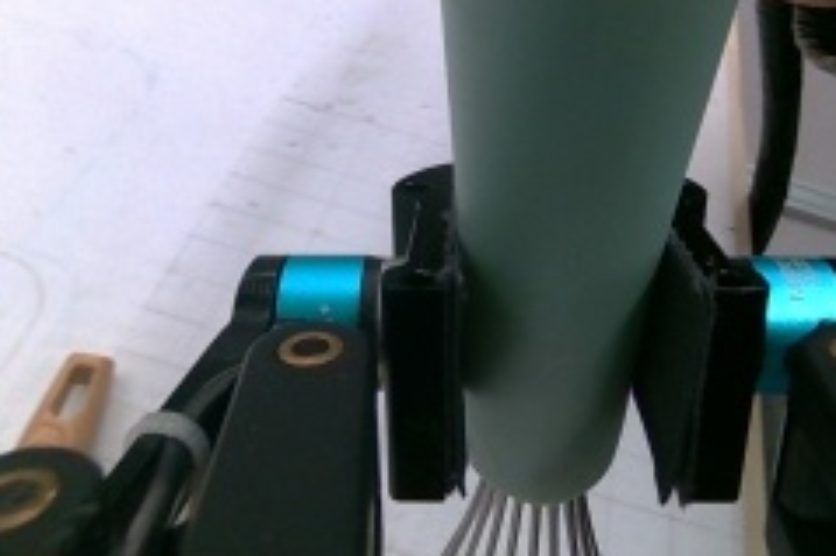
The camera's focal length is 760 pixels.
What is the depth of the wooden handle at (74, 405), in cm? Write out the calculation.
Actual size: about 1.8 cm
Edges: (46, 396), (99, 414)
Apparent size = sqrt((99 - 46)^2 + (414 - 396)^2) = 56 px
Depth = focal length * actual size / apparent size = 760 * 1.8 / 56 = 24.4 cm
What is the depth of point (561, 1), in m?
0.061
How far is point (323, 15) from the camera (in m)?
0.448
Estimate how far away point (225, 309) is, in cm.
30.3
